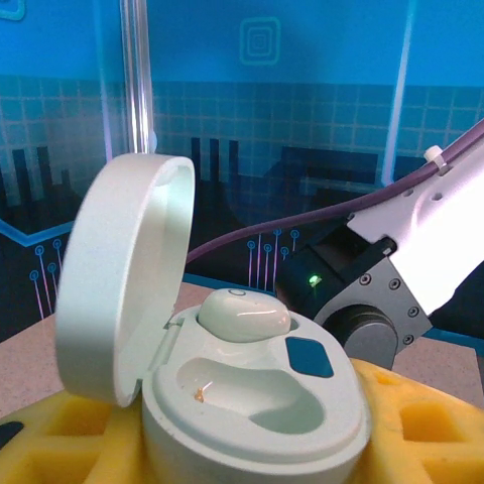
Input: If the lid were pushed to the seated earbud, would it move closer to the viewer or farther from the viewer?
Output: Farther
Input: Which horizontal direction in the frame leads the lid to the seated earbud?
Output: Right
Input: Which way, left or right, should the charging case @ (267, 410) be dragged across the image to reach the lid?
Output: Left
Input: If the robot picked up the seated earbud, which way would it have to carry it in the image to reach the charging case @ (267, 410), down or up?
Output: Down
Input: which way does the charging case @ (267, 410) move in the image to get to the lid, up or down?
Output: Up
